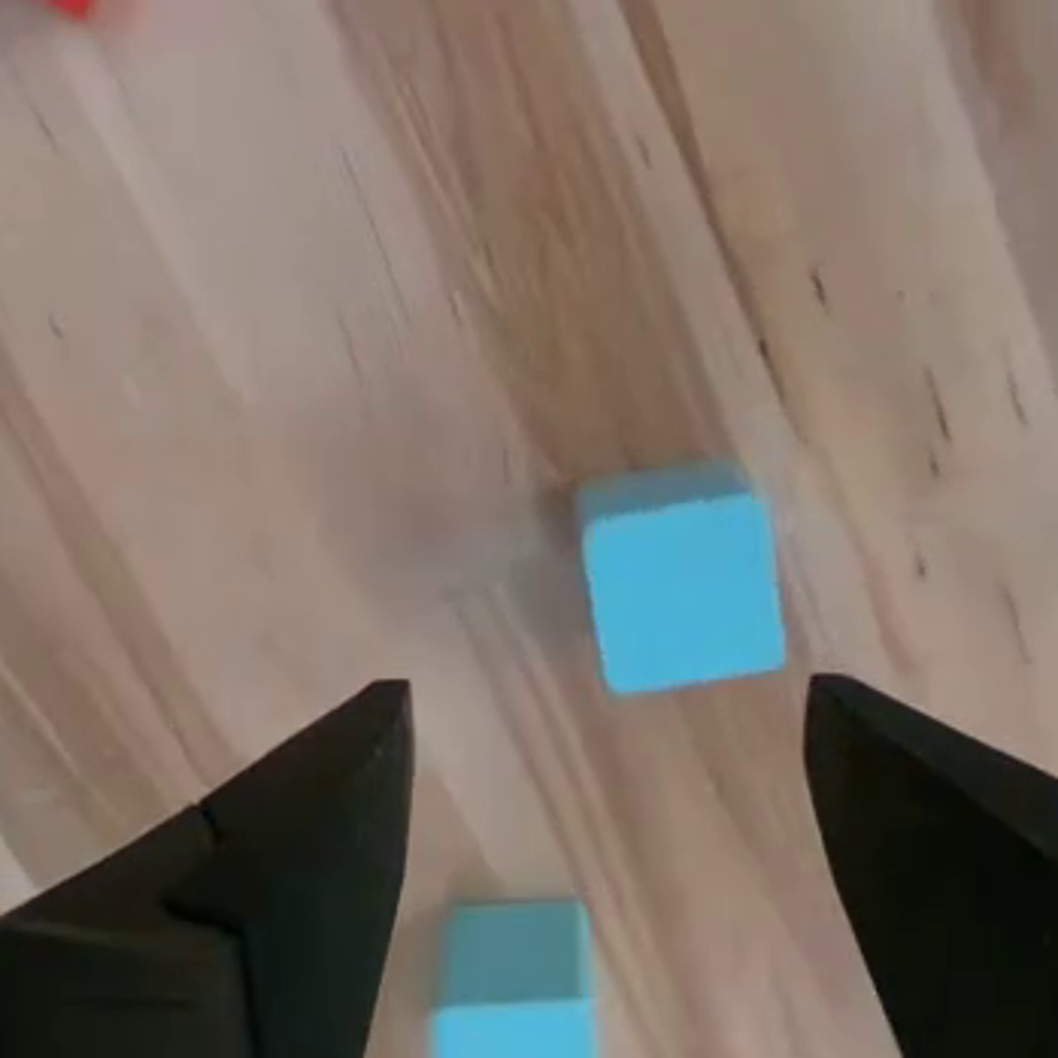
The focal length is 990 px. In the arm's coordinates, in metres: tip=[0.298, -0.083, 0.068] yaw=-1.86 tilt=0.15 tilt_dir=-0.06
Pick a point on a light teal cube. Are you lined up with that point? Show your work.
Light teal cube: pixel (513, 1035)
Spot straight below the gripper: (606, 605)
Offset right in the picture ≈ -0.015 m
Offset up in the picture ≈ -0.082 m
Picture right, in the arm's axes = (cos(yaw), sin(yaw)) = (cos(-1.86), sin(-1.86)) = (-0.285, -0.958)
Picture up, in the arm's axes = (-sin(yaw), cos(yaw)) = (0.958, -0.285)
Move = offset right × picture right + offset up × picture up = -0.015 × (-0.285, -0.958) + (-0.082) × (0.958, -0.285) = (-0.074, 0.038) m
New position = tip + move = (0.298, -0.083) + (-0.074, 0.038) = (0.224, -0.045) m
Distance to move = √((-0.074)² + 0.038²) = 0.083 m
Lined up (within 0.02 m)? 0.083 ≥ 0.02, so no
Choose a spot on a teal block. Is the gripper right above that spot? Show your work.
Teal block: pixel (674, 525)
Spot straight below the gripper: (606, 605)
Offset right in the picture ≈ 0.010 m
Offset up in the picture ≈ 0.012 m
Picture right, in the arm's axes = (cos(yaw), sin(yaw)) = (cos(-1.86), sin(-1.86)) = (-0.285, -0.958)
Picture up, in the arm's axes = (-sin(yaw), cos(yaw)) = (0.958, -0.285)
Move = offset right × picture right + offset up × picture up = 0.010 × (-0.285, -0.958) + 0.012 × (0.958, -0.285) = (0.009, -0.013) m
New position = tip + move = (0.298, -0.083) + (0.009, -0.013) = (0.307, -0.096) m
Distance to move = √(0.009² + (-0.013)²) = 0.016 m
Lined up (within 0.02 m)? 0.016 < 0.02, so yes
